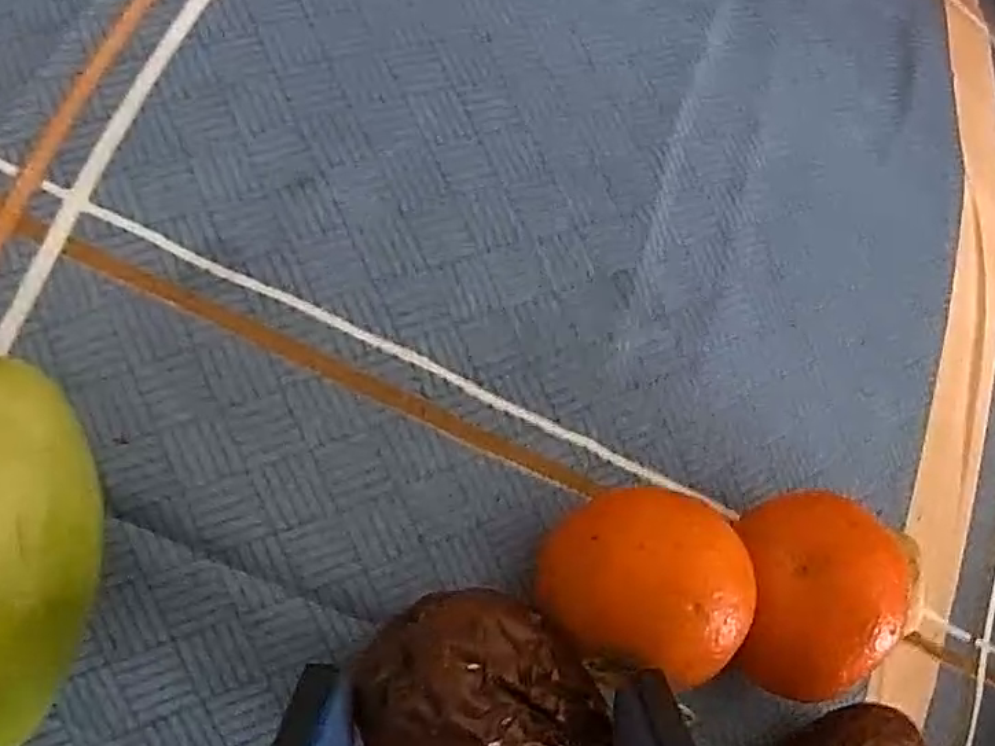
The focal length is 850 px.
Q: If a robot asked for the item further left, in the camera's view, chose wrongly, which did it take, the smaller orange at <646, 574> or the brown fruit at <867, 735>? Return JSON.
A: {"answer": "the brown fruit"}
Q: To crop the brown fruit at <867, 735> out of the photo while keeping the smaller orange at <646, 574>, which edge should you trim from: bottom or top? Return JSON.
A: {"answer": "bottom"}
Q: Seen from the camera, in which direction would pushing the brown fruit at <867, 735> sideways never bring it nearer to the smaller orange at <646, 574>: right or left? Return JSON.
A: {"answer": "right"}
